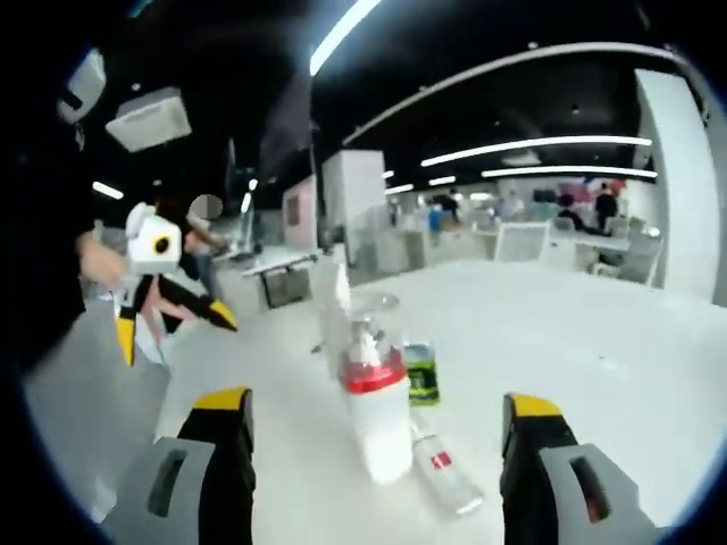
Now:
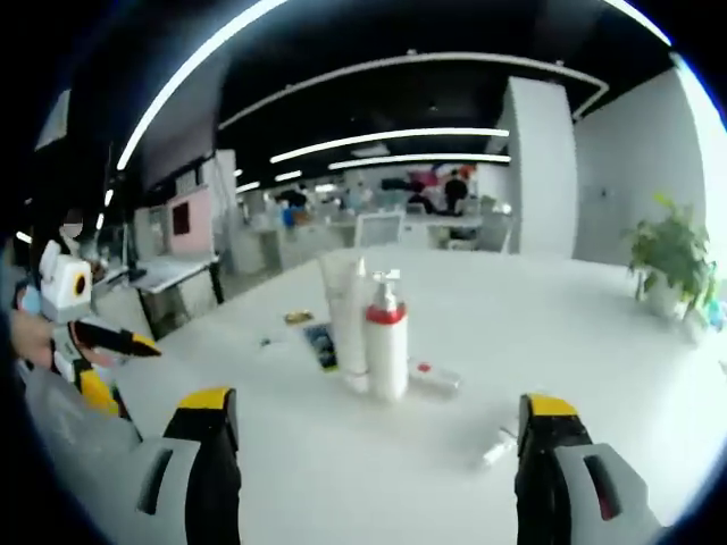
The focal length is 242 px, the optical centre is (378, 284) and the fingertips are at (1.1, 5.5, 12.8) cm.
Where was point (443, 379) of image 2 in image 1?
[457, 491]
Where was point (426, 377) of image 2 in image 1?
[436, 477]
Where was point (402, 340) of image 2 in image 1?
[396, 414]
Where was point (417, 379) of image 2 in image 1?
[425, 474]
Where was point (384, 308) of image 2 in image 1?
[358, 365]
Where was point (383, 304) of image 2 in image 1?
[359, 358]
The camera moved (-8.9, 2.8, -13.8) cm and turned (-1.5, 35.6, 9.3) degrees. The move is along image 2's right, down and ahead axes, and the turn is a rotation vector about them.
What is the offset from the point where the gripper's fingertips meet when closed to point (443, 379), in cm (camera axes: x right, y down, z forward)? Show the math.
Match in image 1: (457, 491)
Lens distortion: too large to triangulate
Depth by eye ≈ 28.3 cm
Right of the camera ≈ 8.3 cm
Down from the camera ≈ 12.1 cm
Offset = (right, down, depth) - fingertips = (8.3, 12.1, 28.3) - (1.1, 5.5, 12.8) = (7.2, 6.6, 15.5) cm
Between the fingers? no
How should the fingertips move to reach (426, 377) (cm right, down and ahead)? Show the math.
Match in image 1: (436, 477)
Lens distortion: too large to triangulate
Depth by eye ≈ 29.0 cm
Right of the camera ≈ 6.1 cm
Down from the camera ≈ 12.0 cm
Offset = (right, down, depth) - fingertips = (6.1, 12.0, 29.0) - (1.1, 5.5, 12.8) = (5.0, 6.5, 16.2) cm
Between the fingers? no
